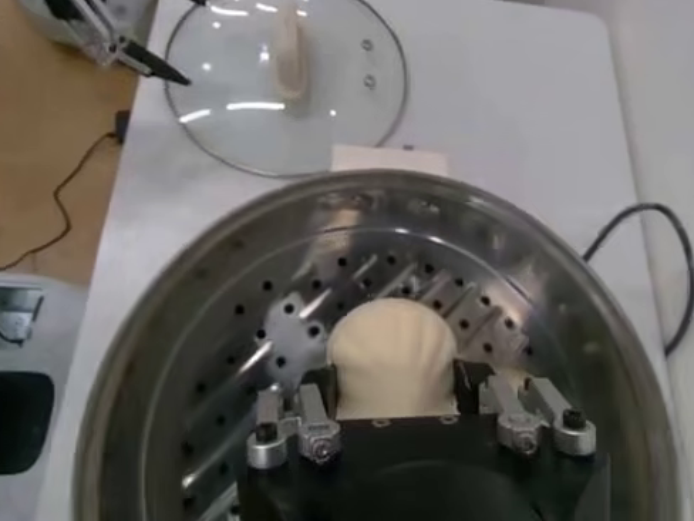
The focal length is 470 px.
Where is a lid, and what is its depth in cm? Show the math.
Location: (292, 61)
Endpoints: (167, 86), (406, 86)
Apparent span = 406 − 167 = 239 px
True span ≈ 27.0 cm
Depth = focal length × true span / apparent span = 470 × 27.0 / 239 = 53.1 cm
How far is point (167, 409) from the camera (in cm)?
27.2
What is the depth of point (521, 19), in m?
0.61
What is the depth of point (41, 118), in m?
1.30
